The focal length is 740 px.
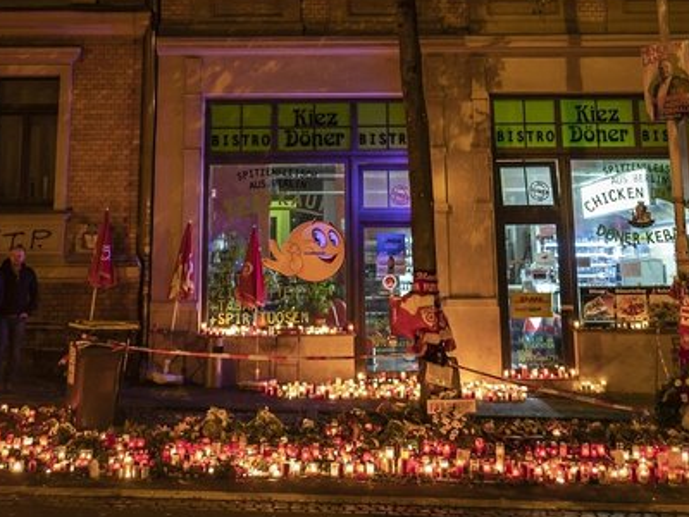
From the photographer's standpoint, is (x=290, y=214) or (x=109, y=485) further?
(x=290, y=214)

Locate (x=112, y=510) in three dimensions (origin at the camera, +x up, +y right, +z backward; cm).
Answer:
(-195, -180, -585)

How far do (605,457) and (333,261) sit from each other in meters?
5.46

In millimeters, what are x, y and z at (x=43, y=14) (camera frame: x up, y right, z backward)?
(3931, -4843, -11768)

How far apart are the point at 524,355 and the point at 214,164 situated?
5.81 m

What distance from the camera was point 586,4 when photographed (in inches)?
482

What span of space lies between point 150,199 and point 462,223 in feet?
16.2

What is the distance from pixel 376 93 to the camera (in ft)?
39.5

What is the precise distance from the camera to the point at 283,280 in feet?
38.9

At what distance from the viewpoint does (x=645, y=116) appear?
1219 centimetres

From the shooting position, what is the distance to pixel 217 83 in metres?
12.0

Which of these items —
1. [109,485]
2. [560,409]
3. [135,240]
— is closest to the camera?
[109,485]

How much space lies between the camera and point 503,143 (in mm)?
12087

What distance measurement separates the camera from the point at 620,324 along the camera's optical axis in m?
11.7

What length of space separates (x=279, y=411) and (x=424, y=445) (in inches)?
104

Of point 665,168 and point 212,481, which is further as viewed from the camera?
point 665,168

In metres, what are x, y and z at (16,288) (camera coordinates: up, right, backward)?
(-0.39, -4.28, -9.68)

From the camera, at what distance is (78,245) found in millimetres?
11575

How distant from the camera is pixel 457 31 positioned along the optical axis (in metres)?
12.1

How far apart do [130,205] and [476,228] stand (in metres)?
5.47

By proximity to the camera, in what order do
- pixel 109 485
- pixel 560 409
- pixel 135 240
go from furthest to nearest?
pixel 135 240 > pixel 560 409 > pixel 109 485

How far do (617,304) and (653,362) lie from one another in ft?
3.30

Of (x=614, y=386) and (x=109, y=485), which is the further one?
(x=614, y=386)
